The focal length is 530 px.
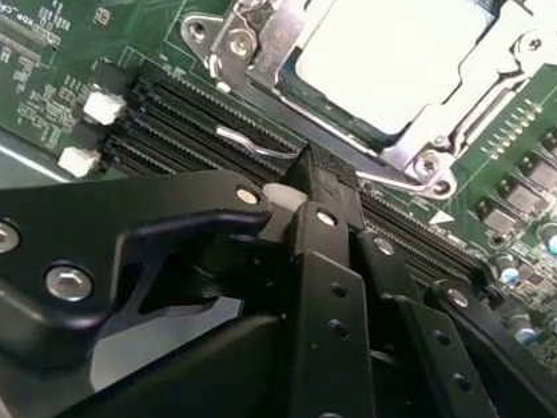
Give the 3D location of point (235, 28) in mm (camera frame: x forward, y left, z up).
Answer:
(151, 12, 52)

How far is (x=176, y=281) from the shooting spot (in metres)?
0.111

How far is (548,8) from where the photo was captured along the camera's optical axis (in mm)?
148

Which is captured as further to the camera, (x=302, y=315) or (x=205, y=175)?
(x=205, y=175)

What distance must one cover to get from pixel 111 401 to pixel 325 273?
1.83 inches

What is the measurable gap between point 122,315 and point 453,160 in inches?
4.65

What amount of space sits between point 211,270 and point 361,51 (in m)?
0.079

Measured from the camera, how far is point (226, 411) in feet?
0.230

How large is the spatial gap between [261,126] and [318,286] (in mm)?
88

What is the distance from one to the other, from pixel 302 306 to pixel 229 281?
3.1 centimetres

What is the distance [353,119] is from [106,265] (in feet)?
0.343

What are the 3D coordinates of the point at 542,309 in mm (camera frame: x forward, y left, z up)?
(209, -106, -40)

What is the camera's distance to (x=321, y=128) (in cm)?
16.8

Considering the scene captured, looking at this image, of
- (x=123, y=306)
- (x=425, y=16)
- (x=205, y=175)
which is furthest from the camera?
(x=425, y=16)

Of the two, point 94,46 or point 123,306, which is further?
point 94,46

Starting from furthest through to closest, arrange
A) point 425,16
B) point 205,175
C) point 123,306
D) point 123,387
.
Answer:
point 425,16 > point 205,175 > point 123,306 > point 123,387

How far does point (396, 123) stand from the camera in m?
0.162

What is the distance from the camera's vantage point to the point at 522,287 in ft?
0.665

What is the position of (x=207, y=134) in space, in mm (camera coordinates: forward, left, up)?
(172, 23, 24)

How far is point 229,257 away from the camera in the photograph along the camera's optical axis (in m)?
0.112

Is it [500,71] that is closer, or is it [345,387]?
[345,387]

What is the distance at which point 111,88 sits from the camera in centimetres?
15.0

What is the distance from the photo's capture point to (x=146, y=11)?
15.5 centimetres
